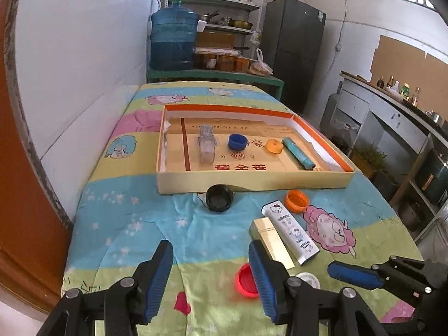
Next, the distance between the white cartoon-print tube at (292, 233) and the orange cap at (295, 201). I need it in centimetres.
6.2 centimetres
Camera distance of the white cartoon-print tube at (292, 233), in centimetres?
18.3 centimetres
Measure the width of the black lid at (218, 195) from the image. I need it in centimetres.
3.0 centimetres
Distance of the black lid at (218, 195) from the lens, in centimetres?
21.2 centimetres
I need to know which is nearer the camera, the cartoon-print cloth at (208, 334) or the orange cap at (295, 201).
the cartoon-print cloth
